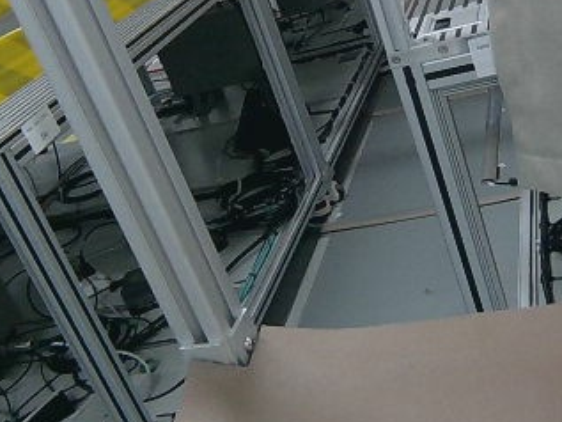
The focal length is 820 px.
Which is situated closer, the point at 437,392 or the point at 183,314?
the point at 437,392

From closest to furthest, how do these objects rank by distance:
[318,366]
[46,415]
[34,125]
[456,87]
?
[318,366] → [456,87] → [34,125] → [46,415]

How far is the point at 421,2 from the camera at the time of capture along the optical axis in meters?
1.16

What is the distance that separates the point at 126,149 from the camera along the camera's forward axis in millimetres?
416

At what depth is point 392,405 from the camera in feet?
1.36

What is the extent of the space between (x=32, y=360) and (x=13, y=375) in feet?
0.17

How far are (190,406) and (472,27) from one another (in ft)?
2.23

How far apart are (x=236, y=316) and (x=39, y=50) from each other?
0.18 metres

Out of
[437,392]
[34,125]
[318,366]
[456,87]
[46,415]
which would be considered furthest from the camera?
[46,415]

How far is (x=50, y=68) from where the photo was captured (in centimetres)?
40.2

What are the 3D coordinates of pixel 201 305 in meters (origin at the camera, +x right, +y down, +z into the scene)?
(-0.043, 0.051, 0.458)

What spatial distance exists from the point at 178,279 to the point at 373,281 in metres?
1.63

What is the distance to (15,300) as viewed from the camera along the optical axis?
227.9 cm

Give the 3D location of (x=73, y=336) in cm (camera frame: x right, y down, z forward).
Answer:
(-33.1, 19.9, 138.5)

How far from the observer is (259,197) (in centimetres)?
238.8

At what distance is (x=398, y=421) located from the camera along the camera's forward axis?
15.91 inches

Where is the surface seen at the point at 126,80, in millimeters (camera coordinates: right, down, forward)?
(-76, -65, 413)

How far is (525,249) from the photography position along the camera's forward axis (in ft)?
5.71

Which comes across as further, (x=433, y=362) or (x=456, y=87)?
(x=456, y=87)

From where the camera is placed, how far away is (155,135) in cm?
42.9

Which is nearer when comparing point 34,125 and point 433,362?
point 433,362

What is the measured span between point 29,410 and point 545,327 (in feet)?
5.39

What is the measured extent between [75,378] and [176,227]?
1.57 metres
